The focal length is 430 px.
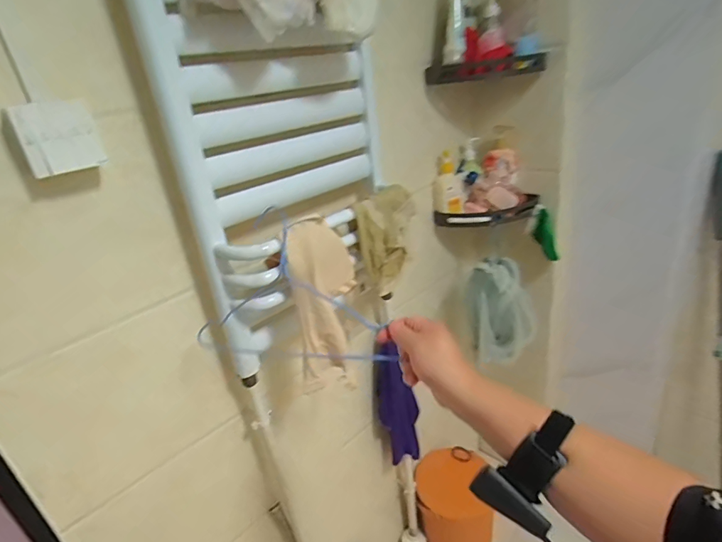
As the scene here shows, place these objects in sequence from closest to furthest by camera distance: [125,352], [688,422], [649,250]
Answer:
[125,352] → [649,250] → [688,422]

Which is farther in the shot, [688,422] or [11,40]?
[688,422]

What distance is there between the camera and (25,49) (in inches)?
19.72

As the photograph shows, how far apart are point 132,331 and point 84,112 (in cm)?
35.6

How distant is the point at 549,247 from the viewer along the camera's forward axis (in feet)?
3.805

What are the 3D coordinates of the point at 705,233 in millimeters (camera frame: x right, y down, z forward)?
(861, -93, 1067)

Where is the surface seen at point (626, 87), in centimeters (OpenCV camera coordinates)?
(45.1, -31.2, 72.5)

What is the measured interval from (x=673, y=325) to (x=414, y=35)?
1122mm

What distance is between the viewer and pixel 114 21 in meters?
0.583

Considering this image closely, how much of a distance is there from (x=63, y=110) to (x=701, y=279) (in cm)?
145.5

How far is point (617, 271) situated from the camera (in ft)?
4.063

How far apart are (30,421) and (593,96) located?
115.3 cm

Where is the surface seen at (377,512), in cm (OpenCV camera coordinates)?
(5.4, 77.7, 137.4)

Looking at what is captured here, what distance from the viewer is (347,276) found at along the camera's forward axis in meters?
0.770

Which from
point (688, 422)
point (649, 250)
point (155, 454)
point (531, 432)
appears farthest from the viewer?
point (688, 422)

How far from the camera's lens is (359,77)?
0.868 meters

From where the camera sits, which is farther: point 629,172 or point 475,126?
point 475,126

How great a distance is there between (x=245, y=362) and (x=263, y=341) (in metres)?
0.049

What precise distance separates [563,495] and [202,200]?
60.5 cm

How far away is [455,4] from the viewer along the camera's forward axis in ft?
3.386

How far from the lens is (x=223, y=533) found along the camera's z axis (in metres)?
1.054

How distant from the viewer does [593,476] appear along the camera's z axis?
36.1 centimetres

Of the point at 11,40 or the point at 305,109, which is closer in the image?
the point at 11,40
